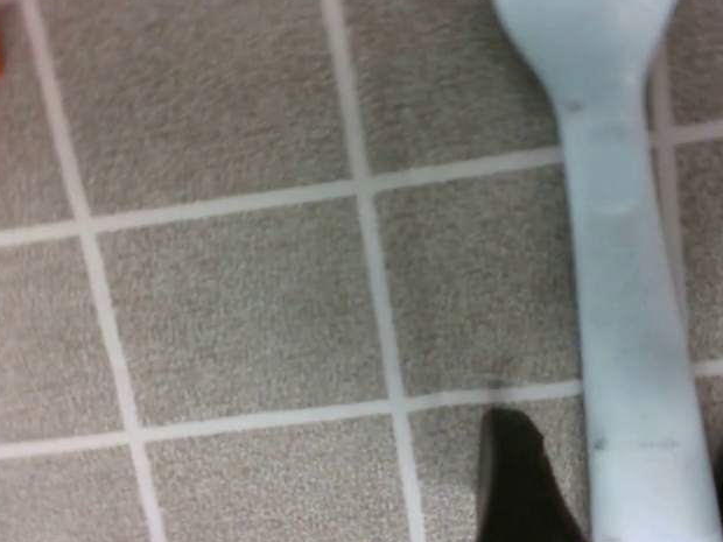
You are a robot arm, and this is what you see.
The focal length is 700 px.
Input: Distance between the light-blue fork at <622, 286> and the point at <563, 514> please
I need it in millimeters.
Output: 42 mm.
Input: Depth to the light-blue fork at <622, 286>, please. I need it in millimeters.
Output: 109 mm.
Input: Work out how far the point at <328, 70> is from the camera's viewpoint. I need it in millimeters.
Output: 121 mm.
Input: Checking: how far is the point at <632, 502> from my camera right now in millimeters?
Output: 114 mm.
